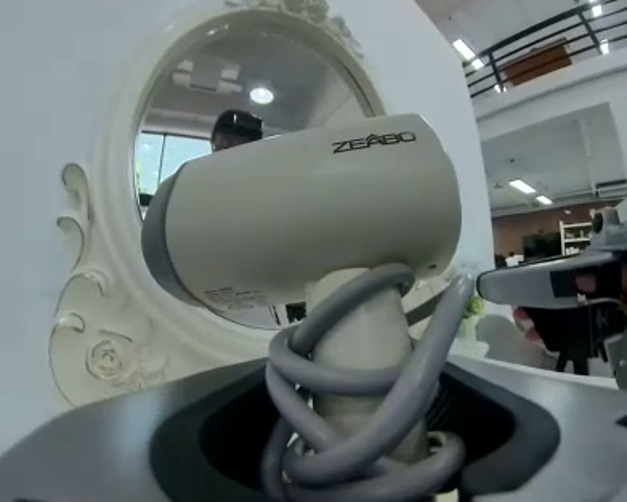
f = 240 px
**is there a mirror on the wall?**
yes, there's an oval mirror on the wall.

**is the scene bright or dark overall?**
fairly bright, indoor lighting

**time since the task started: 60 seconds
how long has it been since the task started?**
it's been 60 seconds since the task started.

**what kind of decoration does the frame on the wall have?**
it has carved scrolls and flower shapes.

**farther from camera: the spot at [223, 39] or the barrel at pixel [311, 222]?**
The spot at [223, 39].

